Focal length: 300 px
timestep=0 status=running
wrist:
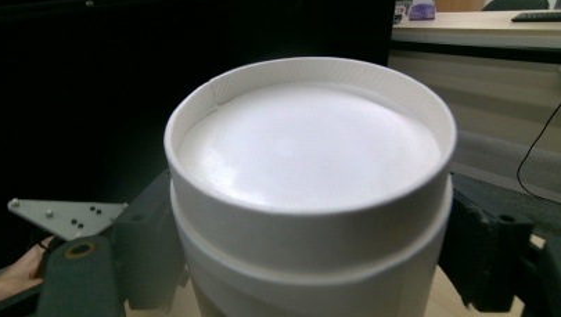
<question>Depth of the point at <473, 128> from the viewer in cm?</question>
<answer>150 cm.</answer>
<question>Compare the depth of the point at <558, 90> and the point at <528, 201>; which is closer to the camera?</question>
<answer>The point at <558, 90>.</answer>
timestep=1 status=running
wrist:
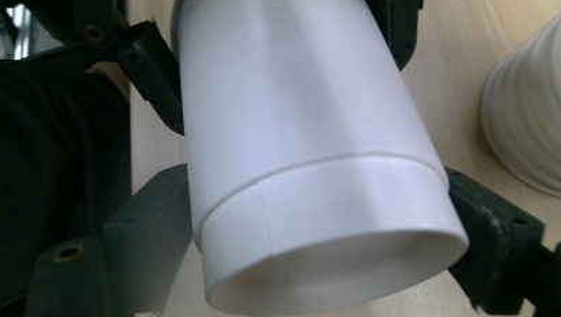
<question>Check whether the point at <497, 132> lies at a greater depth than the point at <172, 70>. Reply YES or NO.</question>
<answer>YES.</answer>
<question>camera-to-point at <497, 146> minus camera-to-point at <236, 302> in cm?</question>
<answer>8 cm.</answer>
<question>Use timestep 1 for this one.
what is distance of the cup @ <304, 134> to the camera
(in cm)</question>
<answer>5 cm.</answer>
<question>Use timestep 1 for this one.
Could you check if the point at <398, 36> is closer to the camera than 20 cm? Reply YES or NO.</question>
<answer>YES.</answer>
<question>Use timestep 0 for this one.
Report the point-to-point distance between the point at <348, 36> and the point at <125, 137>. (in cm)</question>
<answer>104 cm.</answer>
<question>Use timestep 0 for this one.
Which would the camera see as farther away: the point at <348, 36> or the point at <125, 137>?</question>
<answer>The point at <348, 36>.</answer>
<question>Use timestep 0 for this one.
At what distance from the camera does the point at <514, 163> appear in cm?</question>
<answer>159 cm.</answer>
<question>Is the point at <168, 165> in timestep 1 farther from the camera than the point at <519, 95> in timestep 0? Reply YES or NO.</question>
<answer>NO.</answer>
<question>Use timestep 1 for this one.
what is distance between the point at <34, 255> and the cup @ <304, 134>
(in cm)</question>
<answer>23 cm.</answer>
